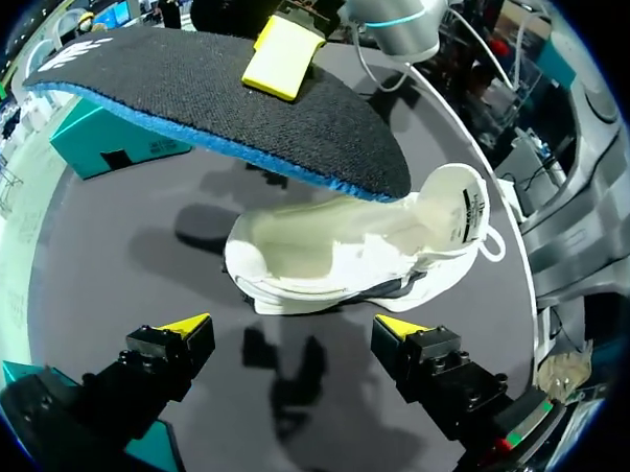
Input: Please estimate how far the insole located at (216, 94) lies from the spot at pixel (290, 328). (in centimetres) Format: JSON
Output: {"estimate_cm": 21.8}
Input: How far does the camera sit from the insole located at (216, 94)? (in centimetres) Format: JSON
Output: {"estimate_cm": 5.5}
Input: What's the z-distance of the spot at pixel (360, 121) from the camera? (in centimetres) Format: JSON
Output: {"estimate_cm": 9.6}
